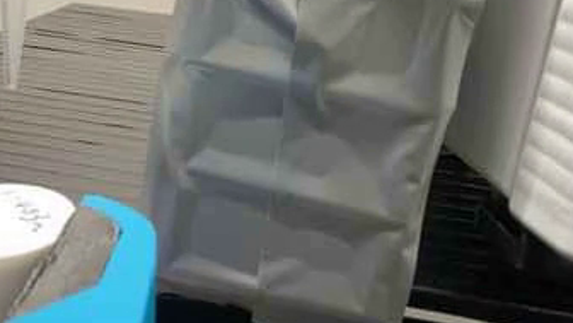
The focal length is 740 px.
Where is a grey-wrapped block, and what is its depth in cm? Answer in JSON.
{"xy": [311, 76], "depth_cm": 21.8}
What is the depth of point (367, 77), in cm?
21.5
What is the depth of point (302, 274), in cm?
24.1
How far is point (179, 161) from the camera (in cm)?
23.5
